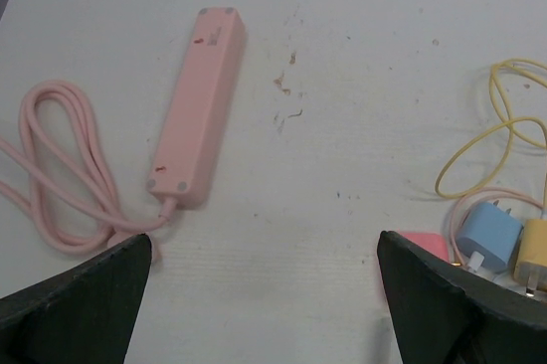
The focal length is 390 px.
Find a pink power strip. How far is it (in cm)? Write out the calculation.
Pixel: (184, 163)
Edge pixels: (173, 99), (226, 112)
Apparent span = √((226 - 173)² + (112 - 99)²) = 55 px
Real span ≈ 4.9 cm
Distance from the camera = focal length · real span / apparent span = 390 · 4.9 / 55 = 34.7 cm
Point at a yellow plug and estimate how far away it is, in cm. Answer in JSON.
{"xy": [537, 260], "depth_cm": 30.3}
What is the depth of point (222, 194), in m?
0.349
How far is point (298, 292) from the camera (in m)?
0.322
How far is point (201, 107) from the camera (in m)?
0.340
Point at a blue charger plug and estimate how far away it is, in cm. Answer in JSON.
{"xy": [489, 235], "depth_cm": 32.1}
